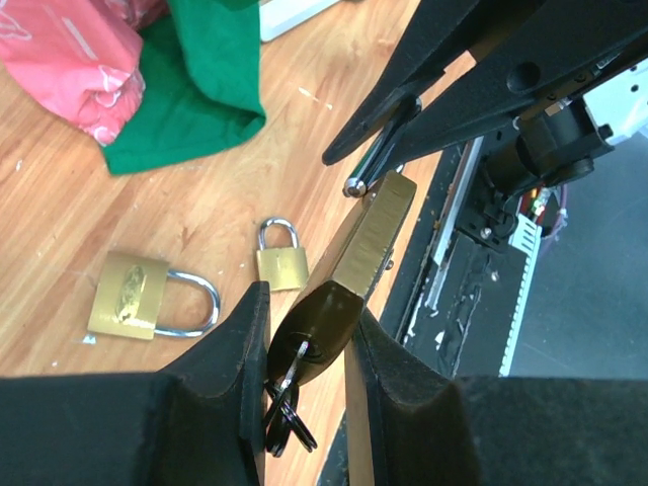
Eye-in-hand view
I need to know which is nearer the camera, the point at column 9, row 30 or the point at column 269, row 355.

the point at column 269, row 355

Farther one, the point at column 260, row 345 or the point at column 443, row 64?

the point at column 443, row 64

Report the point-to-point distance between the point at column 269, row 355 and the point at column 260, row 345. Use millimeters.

around 6 mm

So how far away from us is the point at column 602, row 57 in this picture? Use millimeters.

around 111 mm

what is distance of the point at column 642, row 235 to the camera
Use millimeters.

around 626 mm

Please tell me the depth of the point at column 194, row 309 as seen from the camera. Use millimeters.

around 379 mm

